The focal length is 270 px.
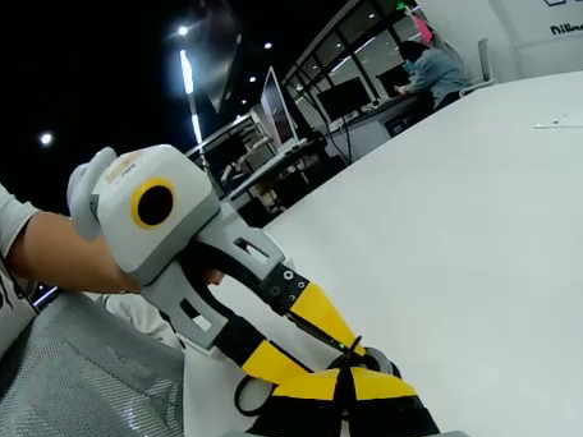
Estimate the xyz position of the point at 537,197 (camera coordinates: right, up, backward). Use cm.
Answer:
(20.4, 2.4, -15.7)

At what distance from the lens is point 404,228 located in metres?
0.26

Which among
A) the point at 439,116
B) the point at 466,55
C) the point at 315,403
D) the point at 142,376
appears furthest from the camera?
the point at 466,55

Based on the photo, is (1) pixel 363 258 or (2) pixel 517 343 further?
(1) pixel 363 258

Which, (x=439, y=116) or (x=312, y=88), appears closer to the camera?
(x=439, y=116)

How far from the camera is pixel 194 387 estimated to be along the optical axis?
222 mm

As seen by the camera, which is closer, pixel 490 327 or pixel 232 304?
pixel 490 327

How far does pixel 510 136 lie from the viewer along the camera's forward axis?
11.25 inches

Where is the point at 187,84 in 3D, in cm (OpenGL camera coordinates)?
(-138.9, 170.7, -298.5)

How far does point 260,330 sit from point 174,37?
3144 mm

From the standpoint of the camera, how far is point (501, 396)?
0.231 ft

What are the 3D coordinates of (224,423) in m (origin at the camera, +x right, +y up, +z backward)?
(-0.059, -0.152, -0.158)

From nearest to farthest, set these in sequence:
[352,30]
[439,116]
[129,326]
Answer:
[129,326], [439,116], [352,30]

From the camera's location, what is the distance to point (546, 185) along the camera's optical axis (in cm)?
15.9

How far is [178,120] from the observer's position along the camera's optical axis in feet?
13.22

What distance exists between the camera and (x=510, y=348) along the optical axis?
3.42 inches

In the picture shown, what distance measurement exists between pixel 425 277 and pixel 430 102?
2111mm

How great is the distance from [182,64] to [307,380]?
3462 millimetres

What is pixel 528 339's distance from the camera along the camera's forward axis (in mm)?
82

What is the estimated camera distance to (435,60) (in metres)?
1.53

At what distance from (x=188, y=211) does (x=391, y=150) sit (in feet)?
1.78

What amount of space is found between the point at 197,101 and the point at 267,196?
1.90m

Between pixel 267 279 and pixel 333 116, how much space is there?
99.85 inches
